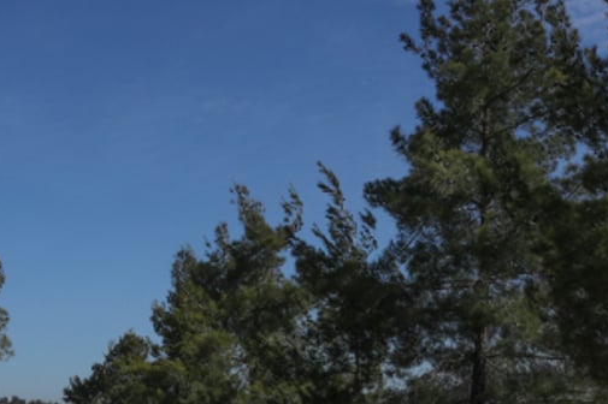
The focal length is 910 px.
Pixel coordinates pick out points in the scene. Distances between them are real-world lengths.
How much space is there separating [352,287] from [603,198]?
6385mm

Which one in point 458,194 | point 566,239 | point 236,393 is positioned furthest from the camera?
point 236,393

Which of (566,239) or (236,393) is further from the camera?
(236,393)

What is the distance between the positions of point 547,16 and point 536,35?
2.02ft

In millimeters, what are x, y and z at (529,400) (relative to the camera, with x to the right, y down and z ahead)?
(4704, 4225, 20401)

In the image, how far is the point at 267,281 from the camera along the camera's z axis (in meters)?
35.6

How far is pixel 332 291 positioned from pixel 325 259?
2.12 meters

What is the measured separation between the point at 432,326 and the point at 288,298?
11390 mm

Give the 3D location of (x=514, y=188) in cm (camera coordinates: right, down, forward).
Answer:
(431, -31, 1971)

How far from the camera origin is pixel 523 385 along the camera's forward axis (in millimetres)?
20484

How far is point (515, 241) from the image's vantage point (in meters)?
19.5

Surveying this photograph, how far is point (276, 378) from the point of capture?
2875cm

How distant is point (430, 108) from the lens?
72.2 feet

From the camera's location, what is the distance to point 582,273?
16.8 meters

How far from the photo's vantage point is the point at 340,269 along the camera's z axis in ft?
75.4

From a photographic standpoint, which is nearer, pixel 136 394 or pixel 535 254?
pixel 535 254

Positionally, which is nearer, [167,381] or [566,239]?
[566,239]

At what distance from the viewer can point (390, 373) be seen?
21822 millimetres

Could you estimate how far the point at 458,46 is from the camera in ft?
70.3

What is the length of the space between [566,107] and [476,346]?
5.51m

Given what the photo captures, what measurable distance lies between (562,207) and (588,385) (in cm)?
447

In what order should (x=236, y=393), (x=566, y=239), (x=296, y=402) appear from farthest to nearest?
(x=236, y=393) > (x=296, y=402) > (x=566, y=239)

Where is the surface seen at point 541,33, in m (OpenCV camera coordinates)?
(5.24, -3.82, 21.16)
